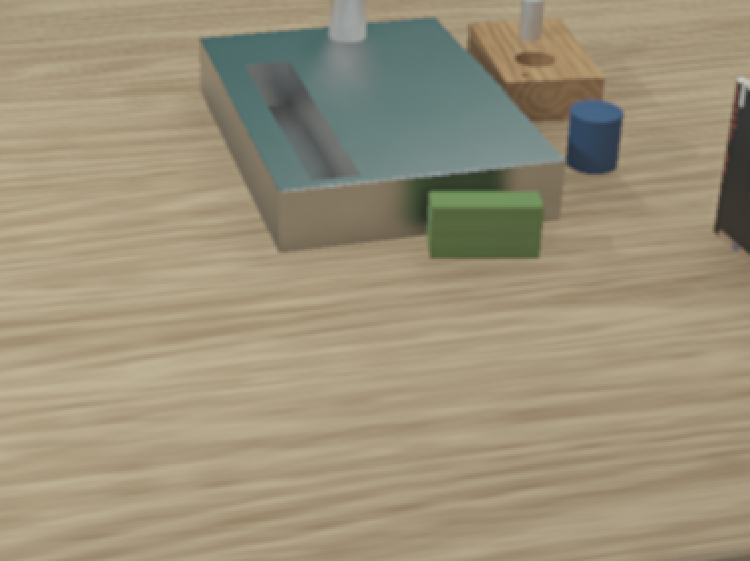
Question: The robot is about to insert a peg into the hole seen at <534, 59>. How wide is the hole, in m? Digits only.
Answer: 0.024

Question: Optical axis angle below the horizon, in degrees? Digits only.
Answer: 31

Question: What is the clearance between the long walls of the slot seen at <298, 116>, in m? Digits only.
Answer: 0.026

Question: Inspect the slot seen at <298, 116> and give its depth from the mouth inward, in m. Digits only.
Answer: 0.027

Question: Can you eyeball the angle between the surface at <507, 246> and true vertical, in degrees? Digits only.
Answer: 0

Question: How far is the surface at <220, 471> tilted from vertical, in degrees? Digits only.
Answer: 90

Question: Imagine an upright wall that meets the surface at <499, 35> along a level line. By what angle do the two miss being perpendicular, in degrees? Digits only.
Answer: 0

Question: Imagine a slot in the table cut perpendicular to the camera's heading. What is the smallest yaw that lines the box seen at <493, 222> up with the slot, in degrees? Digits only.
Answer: 3

